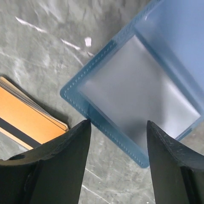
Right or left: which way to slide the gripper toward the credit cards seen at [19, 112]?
Left, judging by the image.
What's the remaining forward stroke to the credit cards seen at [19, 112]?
0.026 m from the fingertips.
